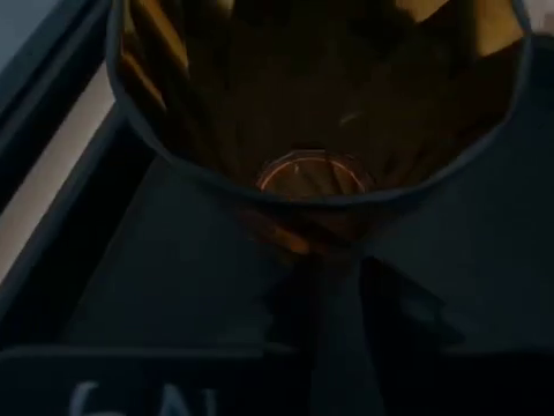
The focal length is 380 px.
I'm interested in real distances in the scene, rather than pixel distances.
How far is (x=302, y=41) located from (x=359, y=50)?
0.017 metres

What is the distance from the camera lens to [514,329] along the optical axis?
0.139 metres

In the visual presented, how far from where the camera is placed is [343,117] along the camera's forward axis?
0.130 metres

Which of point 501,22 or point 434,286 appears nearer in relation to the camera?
point 501,22

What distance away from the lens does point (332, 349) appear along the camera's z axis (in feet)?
0.447

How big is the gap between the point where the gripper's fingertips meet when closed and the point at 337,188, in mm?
50

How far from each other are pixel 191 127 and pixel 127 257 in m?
0.089

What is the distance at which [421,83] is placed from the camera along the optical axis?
0.334ft

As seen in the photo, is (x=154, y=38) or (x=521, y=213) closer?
(x=154, y=38)

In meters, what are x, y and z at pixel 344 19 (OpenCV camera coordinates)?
(0.020, -0.055, 0.107)

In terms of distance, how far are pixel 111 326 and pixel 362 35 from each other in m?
0.147

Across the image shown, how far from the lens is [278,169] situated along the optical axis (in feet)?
0.497

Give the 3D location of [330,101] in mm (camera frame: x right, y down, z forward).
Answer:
(19, -37, 127)

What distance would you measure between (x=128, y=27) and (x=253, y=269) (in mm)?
103

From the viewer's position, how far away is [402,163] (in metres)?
0.117

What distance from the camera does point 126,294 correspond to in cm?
16.5

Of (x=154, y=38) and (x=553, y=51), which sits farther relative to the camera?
(x=553, y=51)

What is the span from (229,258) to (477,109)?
11.6 centimetres

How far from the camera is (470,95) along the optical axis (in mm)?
85

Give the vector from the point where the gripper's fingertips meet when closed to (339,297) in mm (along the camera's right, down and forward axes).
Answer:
(4, 14, 34)

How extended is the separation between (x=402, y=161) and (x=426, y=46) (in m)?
0.035

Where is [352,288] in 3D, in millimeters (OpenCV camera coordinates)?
(30, 31, 144)

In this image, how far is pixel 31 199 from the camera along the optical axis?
0.174 metres

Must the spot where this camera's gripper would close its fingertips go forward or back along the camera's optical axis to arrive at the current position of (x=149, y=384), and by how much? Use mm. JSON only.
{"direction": "back", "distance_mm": 73}

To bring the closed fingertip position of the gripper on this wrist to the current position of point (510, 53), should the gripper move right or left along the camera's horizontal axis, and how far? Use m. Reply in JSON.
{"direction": "right", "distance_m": 0.028}
